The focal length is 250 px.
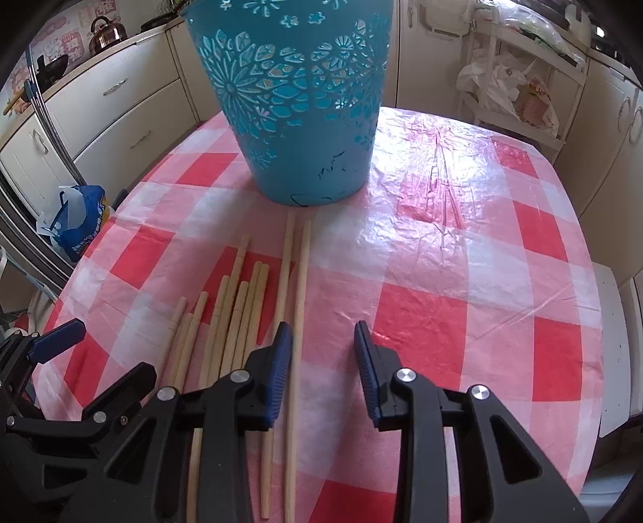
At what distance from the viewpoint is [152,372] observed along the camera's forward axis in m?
0.104

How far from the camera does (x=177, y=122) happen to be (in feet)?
3.364

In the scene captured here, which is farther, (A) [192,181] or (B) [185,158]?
(B) [185,158]

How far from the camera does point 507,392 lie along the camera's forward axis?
0.098m

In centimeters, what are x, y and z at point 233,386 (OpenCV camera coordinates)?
(-3.0, 3.9, 7.3)

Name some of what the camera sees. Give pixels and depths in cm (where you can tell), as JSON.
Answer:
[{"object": "red-and-white checked tablecloth", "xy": [461, 262], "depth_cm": 14.5}, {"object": "blue bag", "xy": [76, 225]}, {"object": "turquoise basket", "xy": [297, 100], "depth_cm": 10.5}]

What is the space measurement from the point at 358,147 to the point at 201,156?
0.195 metres

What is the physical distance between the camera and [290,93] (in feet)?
0.330

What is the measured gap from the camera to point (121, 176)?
0.825 meters

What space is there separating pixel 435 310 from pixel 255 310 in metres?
0.103

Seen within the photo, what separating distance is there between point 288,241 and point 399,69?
0.940m

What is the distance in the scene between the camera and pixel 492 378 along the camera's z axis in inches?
4.10

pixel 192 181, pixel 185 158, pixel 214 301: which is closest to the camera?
pixel 214 301

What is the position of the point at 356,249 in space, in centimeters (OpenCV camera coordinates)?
(2.1, -1.3, 15.8)

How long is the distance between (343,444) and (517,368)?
10.8 centimetres

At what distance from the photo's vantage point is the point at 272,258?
6.29 inches

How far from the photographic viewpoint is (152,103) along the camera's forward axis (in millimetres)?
802

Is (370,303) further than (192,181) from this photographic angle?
No
